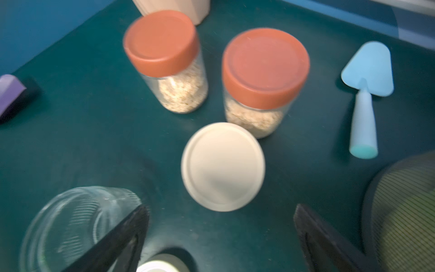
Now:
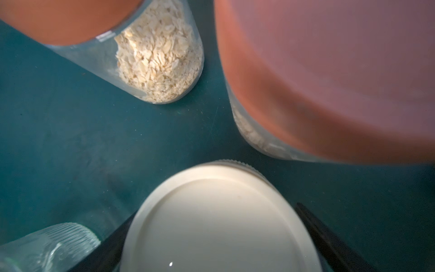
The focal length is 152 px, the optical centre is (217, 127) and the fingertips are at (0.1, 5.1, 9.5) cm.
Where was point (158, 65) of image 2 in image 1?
[188, 89]
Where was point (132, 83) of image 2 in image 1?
[171, 99]
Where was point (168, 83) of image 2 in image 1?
[191, 99]
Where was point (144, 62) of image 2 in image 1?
[179, 88]
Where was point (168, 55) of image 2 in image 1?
[193, 85]
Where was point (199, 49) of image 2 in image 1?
[207, 84]
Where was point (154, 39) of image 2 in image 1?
[185, 78]
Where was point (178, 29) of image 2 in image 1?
[198, 74]
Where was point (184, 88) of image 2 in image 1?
[197, 104]
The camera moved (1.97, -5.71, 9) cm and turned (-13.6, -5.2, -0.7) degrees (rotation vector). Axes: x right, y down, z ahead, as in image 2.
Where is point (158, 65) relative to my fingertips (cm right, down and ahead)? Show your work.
Same point in image 1: (188, 89)
Lens distortion: small
Without the rotation = (188, 89) rotated by (13.6, 5.2, 0.7) degrees = (201, 48)
Shift in x = 201 - 158 = 43 px
Pixels from centre = 201 - 217 = -16 px
Depth = (focal length * move right - pixels from centre * move ahead) / shift = (152 * 1.97 - (-16) * 9) / 43 = (299.44 - (-144)) / 43 = 443.44 / 43 = 10.3 cm
Right of the camera ~ -4.0 cm
Down from the camera ~ -3.9 cm
From the fingertips = (right, down, depth) - fingertips = (-4.0, -3.9, 10.3) - (0.1, 5.1, 9.5) = (-4.1, -9.0, 0.8) cm
Between the fingers? no
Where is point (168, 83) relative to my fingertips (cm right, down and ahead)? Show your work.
Same point in image 1: (191, 99)
Lens distortion: small
Without the rotation = (191, 99) rotated by (13.6, 5.2, 0.7) degrees = (204, 60)
Shift in x = 204 - 168 = 36 px
Pixels from centre = 204 - 217 = -13 px
Depth = (focal length * move right - pixels from centre * move ahead) / shift = (152 * 1.97 - (-13) * 9) / 36 = (299.44 - (-117)) / 36 = 416.44 / 36 = 11.6 cm
Right of the camera ~ -3.8 cm
Down from the camera ~ -3.1 cm
From the fingertips = (right, down, depth) - fingertips = (-3.8, -3.1, 11.6) - (0.1, 5.1, 9.5) = (-3.9, -8.2, 2.1) cm
Between the fingers? no
